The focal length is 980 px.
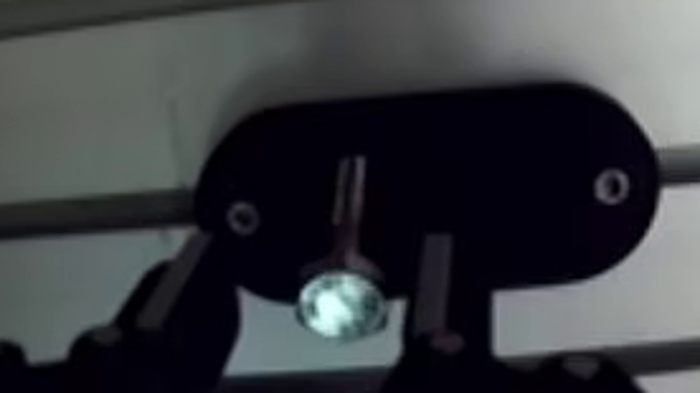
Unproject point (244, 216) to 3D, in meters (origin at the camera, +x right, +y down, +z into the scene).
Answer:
(-0.024, 0.005, 0.220)

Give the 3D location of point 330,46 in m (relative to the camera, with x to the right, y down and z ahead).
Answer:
(-0.004, -0.033, 0.215)

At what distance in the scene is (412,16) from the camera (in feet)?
0.691

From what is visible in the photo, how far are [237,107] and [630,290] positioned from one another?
0.102 metres

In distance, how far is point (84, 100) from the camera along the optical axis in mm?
224

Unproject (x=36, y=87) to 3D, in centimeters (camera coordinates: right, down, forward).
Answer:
(-7.6, -2.6, 22.4)

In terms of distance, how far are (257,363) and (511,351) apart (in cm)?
6.3

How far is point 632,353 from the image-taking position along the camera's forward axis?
0.237 m

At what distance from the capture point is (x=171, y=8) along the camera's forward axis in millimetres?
219

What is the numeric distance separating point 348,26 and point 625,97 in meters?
0.064

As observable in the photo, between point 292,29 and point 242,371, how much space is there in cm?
8.7

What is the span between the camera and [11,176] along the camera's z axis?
0.232 metres

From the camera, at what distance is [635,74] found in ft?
0.688

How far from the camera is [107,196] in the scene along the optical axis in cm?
23.2

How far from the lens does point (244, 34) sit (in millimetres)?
216

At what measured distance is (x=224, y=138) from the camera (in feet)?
0.721

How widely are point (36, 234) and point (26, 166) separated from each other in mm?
18

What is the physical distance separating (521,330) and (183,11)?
11.0cm
